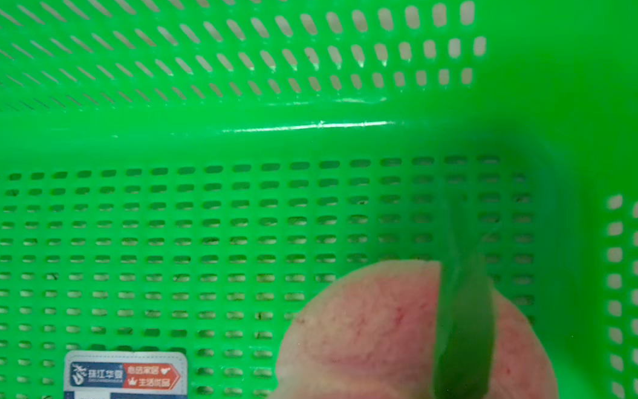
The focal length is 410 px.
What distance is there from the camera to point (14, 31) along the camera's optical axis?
153 millimetres

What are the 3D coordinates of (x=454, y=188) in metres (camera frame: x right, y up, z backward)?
(0.049, 0.004, -0.142)

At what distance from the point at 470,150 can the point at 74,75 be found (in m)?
0.14

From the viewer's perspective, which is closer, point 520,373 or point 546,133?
point 520,373

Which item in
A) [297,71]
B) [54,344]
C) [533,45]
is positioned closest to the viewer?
[533,45]

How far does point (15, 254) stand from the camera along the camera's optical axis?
7.97 inches

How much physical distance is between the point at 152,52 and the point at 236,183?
48 millimetres

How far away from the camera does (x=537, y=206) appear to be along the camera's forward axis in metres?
0.13

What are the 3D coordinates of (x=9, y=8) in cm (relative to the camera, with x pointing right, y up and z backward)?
(-8.5, 4.9, -14.5)

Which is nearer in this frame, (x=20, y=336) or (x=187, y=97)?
(x=187, y=97)

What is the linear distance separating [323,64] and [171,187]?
0.08 m

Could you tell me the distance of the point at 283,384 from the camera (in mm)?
86

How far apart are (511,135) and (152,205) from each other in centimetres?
14.3

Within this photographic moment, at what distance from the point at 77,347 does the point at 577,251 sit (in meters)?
0.20

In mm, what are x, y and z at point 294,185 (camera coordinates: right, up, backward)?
(-8, 4, -165)

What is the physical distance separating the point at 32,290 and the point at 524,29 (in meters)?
0.21

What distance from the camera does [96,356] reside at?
0.594 feet

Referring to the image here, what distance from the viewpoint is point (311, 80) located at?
0.490 feet

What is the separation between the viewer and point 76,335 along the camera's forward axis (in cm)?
18.7

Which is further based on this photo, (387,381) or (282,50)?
(282,50)

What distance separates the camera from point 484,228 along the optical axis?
136mm

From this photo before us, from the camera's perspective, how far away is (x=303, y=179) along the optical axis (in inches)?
6.45

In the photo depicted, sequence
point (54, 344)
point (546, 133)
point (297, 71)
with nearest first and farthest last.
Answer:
point (546, 133)
point (297, 71)
point (54, 344)
